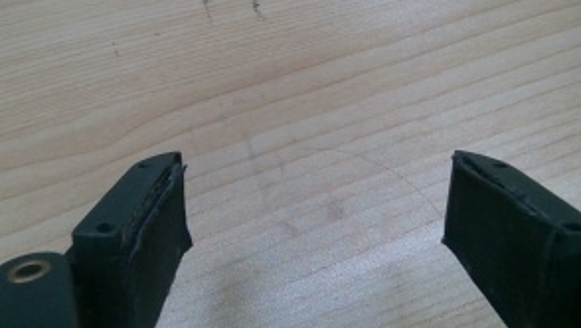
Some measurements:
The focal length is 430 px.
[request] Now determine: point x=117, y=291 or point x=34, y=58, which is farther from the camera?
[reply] Point x=34, y=58.
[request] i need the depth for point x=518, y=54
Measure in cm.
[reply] Approximately 17.2 cm.
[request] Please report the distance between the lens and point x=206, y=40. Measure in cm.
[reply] Approximately 18.1 cm.
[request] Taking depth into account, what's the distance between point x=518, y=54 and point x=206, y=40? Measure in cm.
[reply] Approximately 12.7 cm.
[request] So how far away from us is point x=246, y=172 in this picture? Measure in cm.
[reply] Approximately 15.2 cm.
